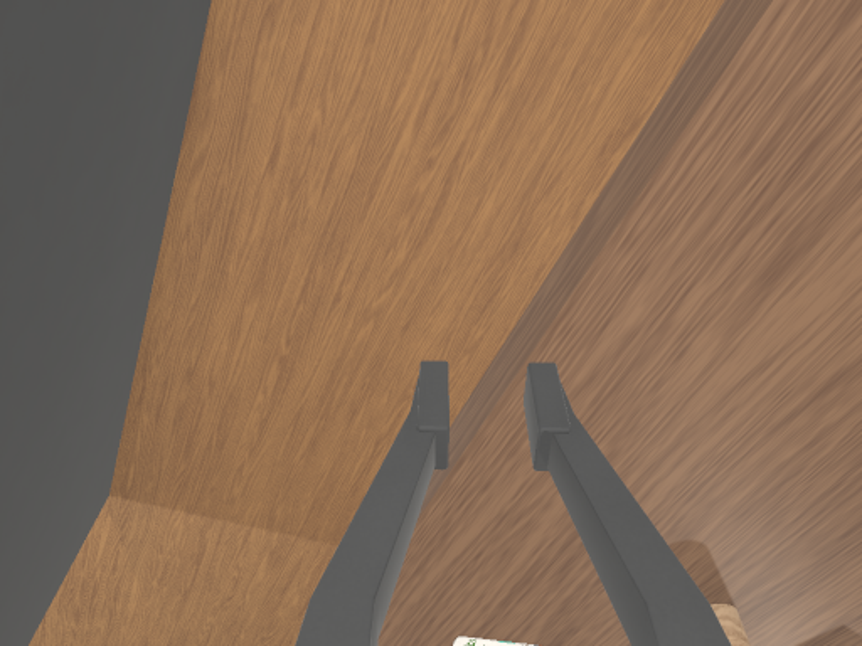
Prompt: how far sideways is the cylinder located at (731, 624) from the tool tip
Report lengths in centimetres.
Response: 13.2 centimetres to the right

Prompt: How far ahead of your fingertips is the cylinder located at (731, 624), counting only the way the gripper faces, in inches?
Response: About 2.0 inches

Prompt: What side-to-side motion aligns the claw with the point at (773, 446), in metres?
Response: 0.121 metres to the right

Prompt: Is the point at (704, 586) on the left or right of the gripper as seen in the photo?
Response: Right

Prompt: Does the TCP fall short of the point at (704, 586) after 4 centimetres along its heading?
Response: Yes

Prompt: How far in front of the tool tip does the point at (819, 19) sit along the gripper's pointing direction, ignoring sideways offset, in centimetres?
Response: About 6.3 centimetres

